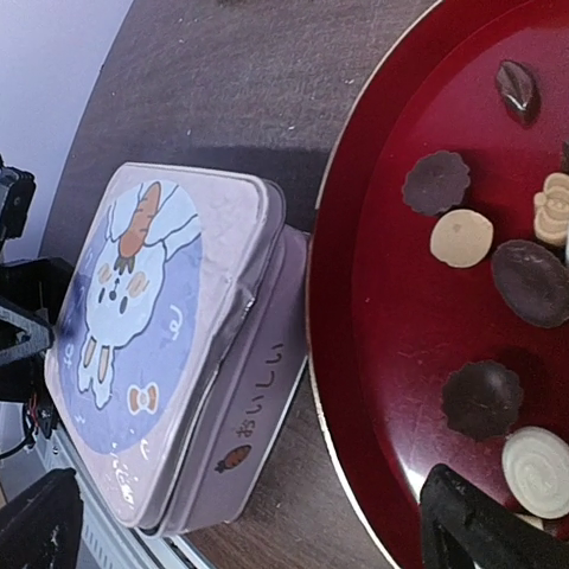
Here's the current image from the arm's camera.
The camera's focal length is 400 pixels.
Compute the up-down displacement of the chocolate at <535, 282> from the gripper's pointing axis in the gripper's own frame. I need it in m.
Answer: Just 0.041 m up.
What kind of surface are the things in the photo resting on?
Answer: They are on a dark brown surface that looks like wood.
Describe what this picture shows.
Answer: A pink box with a cartoon rabbit on its lid sits beside a round red tray holding small dark and cream-colored pieces that look like chocolates, with parts of a robot gripper at the edges.
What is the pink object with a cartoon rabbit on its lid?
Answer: It is a rounded rectangular box or tin with a lid.
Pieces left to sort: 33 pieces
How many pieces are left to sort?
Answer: 33 pieces
